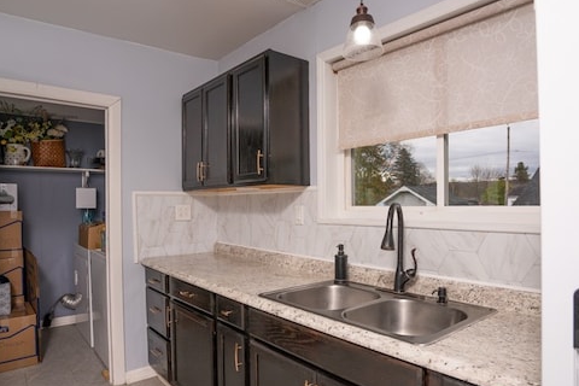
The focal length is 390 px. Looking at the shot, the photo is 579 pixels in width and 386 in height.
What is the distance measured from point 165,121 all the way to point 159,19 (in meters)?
0.73

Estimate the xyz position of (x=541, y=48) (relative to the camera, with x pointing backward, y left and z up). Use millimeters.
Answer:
(-771, -479, 273)

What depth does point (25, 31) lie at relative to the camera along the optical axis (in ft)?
8.09

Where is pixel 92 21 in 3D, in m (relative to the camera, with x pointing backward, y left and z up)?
(-2.52, 1.24, 1.08)

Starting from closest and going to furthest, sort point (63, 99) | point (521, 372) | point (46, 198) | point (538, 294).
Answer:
point (521, 372), point (538, 294), point (63, 99), point (46, 198)

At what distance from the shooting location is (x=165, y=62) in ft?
9.86

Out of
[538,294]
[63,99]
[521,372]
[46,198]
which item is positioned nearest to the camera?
[521,372]

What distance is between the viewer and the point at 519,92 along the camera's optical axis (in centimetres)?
150

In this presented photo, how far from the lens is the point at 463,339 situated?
1.14 meters

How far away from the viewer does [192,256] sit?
2.95 meters

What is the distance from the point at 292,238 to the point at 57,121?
307cm

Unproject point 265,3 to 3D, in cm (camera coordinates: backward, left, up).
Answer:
(-233, 14, 109)

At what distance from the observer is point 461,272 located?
5.33ft

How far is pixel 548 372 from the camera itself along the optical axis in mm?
731

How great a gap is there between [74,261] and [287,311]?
3400 mm

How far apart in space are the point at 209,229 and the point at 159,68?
1.29 m

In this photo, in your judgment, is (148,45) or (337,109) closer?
(337,109)

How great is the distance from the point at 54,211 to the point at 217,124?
8.34 ft

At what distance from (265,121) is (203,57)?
1.34 metres

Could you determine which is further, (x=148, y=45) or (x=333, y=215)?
(x=148, y=45)

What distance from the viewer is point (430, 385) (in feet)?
3.44

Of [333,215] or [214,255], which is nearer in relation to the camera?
[333,215]

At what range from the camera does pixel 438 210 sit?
1.84 metres
